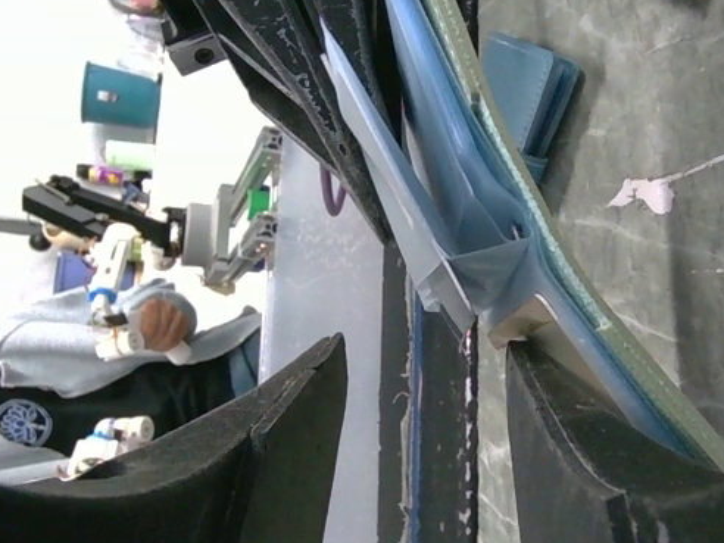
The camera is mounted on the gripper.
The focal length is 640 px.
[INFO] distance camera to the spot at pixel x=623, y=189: 23.1 cm.
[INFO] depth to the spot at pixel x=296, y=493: 10.1 cm.
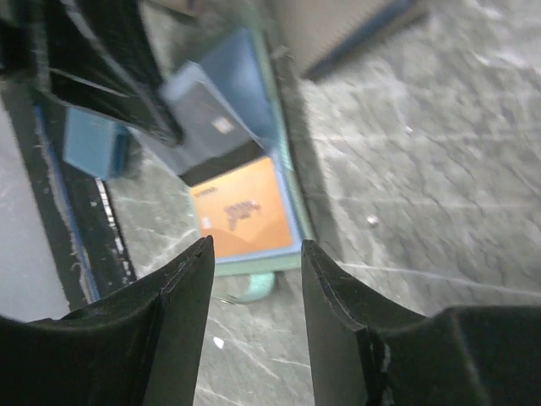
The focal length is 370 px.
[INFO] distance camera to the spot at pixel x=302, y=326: 24.7 cm.
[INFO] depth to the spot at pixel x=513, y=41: 16.6 cm.
